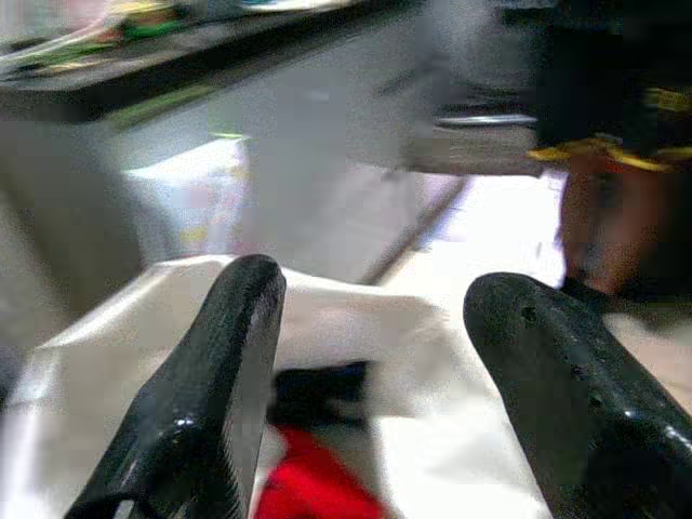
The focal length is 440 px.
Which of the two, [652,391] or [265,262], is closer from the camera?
[652,391]

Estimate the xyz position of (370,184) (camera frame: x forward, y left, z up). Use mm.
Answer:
(1072, -60, 171)

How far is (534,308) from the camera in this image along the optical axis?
77 mm

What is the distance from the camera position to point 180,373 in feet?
0.202

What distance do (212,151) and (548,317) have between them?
25.51 inches

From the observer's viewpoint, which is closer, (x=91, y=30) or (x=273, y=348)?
(x=273, y=348)

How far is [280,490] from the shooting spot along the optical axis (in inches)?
19.21

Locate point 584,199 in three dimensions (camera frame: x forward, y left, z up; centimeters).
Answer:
(96.3, -52.6, 12.1)

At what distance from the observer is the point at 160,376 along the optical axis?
6.2 centimetres

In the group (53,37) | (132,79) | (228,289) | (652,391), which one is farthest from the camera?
(53,37)

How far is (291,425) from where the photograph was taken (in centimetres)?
57.4

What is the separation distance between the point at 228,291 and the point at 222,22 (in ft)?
3.795

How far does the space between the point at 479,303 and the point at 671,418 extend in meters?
0.043

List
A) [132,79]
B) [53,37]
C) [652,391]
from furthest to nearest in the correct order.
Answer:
[53,37] → [132,79] → [652,391]

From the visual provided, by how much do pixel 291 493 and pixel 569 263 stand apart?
0.883 m

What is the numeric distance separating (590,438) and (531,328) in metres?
0.020

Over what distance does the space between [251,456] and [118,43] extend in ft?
3.533

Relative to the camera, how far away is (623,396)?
5.9cm

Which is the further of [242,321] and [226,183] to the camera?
[226,183]

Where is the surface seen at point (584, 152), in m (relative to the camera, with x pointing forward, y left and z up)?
(0.860, -0.470, 0.199)

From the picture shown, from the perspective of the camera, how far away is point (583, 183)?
0.941m

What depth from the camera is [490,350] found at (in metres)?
0.093

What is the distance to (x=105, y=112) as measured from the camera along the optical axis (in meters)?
0.567
